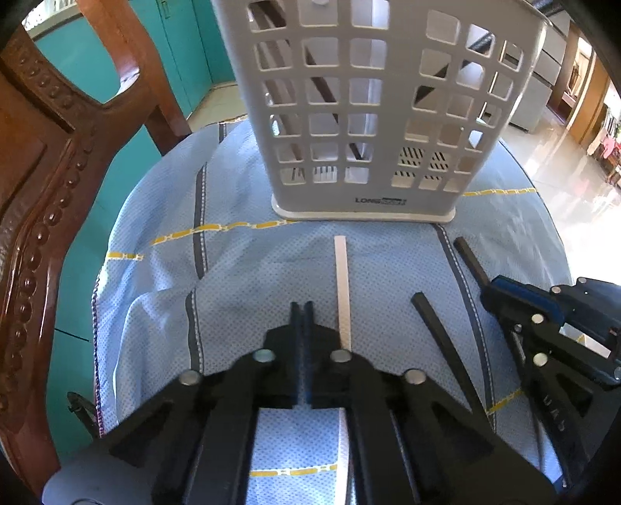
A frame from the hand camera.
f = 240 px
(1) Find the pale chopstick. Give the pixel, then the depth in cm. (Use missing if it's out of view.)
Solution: (342,280), 12.8 cm
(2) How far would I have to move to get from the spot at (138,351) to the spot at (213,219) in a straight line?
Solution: 9.8 cm.
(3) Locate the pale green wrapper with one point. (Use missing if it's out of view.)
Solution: missing
